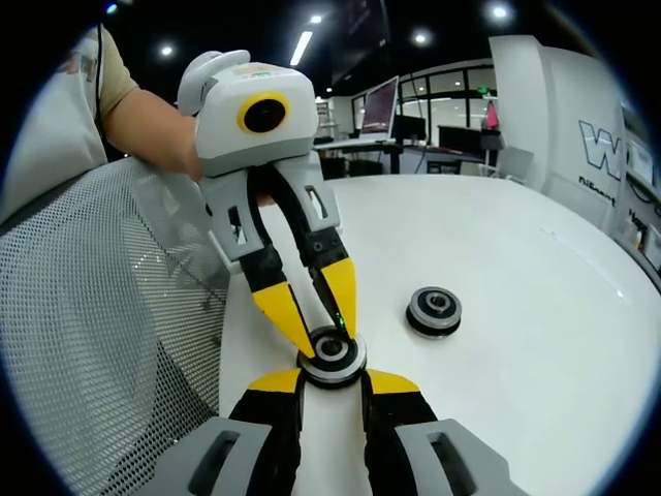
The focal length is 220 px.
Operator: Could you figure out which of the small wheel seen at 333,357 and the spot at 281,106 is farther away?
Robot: the small wheel seen at 333,357
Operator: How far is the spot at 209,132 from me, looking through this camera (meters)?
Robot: 0.085 m
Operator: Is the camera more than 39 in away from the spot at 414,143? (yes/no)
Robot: yes
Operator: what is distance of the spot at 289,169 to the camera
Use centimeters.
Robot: 13.7 cm
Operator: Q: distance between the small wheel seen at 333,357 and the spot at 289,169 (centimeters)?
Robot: 12.3 cm
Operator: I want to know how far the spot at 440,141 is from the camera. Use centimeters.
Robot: 233.5 cm
